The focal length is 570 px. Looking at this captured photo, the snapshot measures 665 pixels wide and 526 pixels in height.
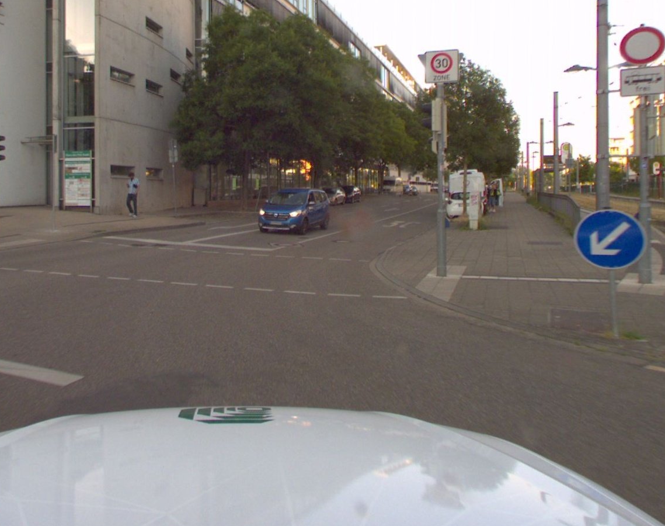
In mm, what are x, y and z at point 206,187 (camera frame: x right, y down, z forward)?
(-8126, -4667, 34943)

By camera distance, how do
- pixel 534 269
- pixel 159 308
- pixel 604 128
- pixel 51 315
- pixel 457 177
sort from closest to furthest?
pixel 51 315 → pixel 159 308 → pixel 534 269 → pixel 604 128 → pixel 457 177

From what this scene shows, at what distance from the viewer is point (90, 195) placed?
896 inches

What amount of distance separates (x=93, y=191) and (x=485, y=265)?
16.6m

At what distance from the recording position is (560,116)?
1279 inches

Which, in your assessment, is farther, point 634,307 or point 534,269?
point 534,269

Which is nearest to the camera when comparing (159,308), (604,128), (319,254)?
(159,308)

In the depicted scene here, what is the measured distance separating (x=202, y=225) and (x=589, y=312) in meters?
18.3

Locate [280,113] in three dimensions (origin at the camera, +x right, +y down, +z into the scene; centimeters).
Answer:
(-254, -690, 2593)

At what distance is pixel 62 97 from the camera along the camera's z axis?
2251cm

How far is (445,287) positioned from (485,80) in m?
19.1

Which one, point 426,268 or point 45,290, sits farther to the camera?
point 426,268

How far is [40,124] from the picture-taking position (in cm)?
2514

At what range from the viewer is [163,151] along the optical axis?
2801 centimetres

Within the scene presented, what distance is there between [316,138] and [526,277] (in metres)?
18.7

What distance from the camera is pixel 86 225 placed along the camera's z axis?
19.4 meters

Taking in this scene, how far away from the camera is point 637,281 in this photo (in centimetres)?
1069

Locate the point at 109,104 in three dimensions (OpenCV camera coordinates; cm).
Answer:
(-969, -672, 2264)

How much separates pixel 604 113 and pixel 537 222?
432 inches

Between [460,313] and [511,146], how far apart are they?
3259cm

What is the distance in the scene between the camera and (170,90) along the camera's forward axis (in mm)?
28765

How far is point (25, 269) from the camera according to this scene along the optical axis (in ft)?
36.1

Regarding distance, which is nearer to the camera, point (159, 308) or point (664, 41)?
point (159, 308)
